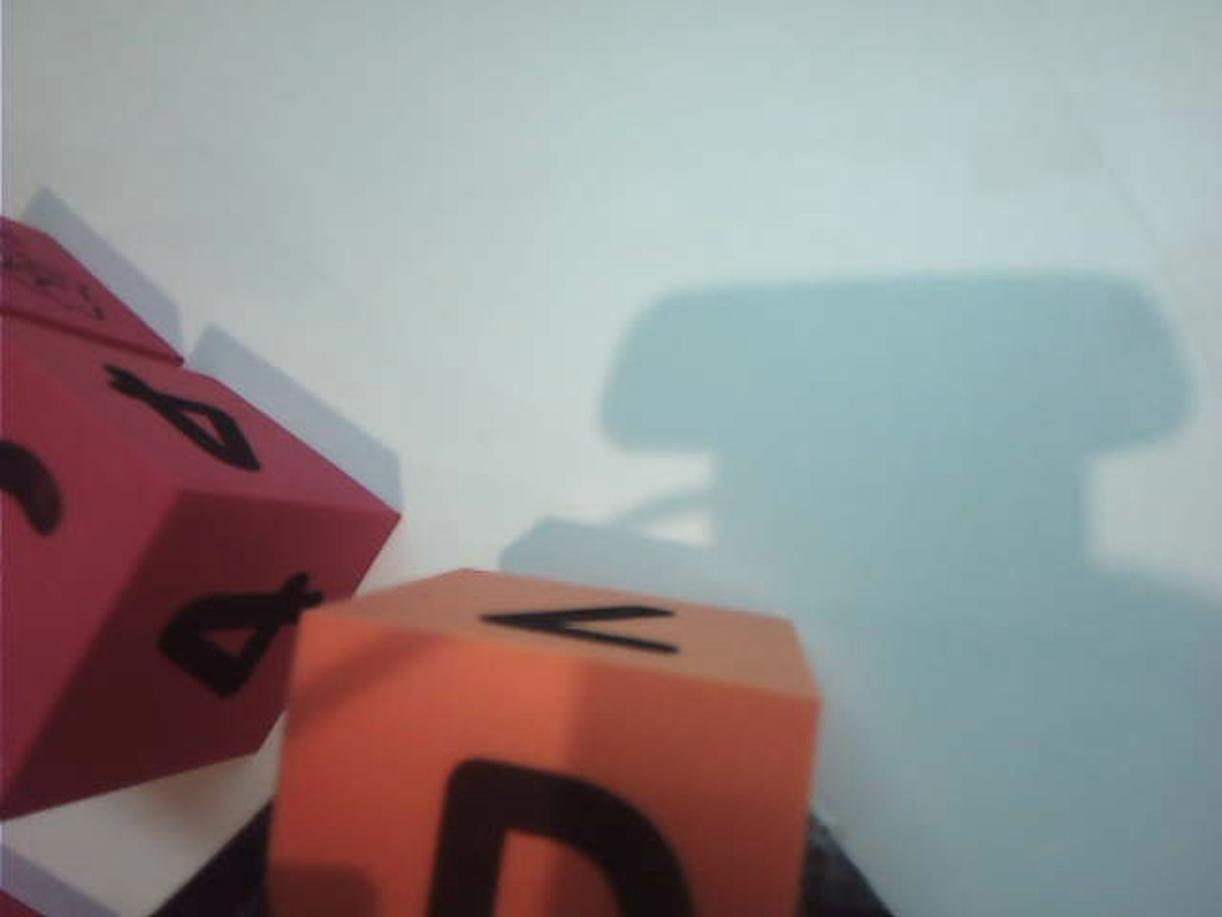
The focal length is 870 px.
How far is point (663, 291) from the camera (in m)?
0.147
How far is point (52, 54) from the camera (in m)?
0.200
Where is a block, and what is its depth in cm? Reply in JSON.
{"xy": [524, 746], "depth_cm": 8.1}
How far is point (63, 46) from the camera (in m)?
0.199
